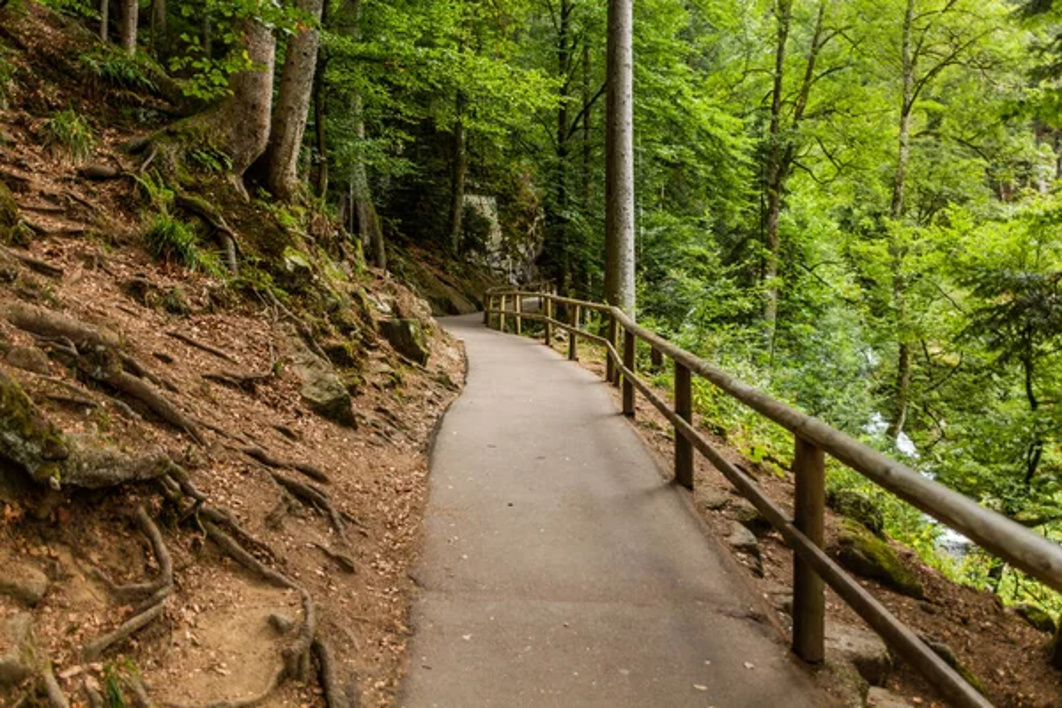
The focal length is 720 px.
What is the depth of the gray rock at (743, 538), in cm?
492.6
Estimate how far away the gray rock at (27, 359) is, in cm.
375.2
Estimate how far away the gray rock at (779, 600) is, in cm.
416.4
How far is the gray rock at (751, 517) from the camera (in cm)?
546.5
